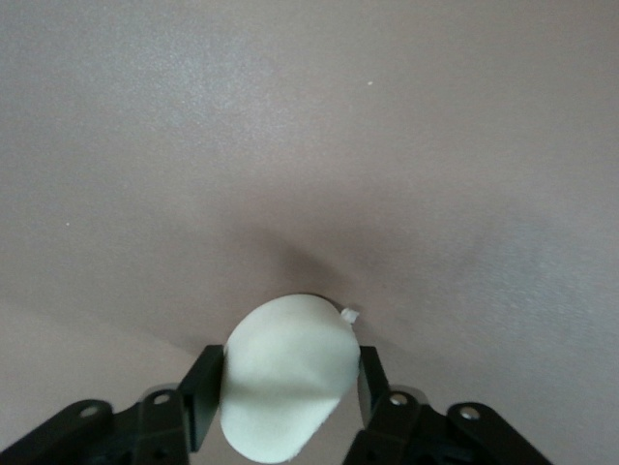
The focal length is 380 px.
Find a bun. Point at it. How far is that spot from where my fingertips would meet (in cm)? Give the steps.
Where the fingertips would meet: at (289, 378), depth ≈ 16.4 cm
Bun: at (285, 378), depth ≈ 13.4 cm
Ahead = object depth - fingertip depth = 13.4 - 16.4 = -3.0 cm
Right of the fingertips ≈ 0.1 cm
Down from the fingertips ≈ -1.2 cm
Total distance = sqrt(ahead^2 + right^2 + down^2) = sqrt((-3.0)^2 + 0.1^2 + (-1.2)^2) = 3.2 cm
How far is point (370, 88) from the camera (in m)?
0.150
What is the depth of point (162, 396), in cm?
11.5
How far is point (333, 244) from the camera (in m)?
0.162
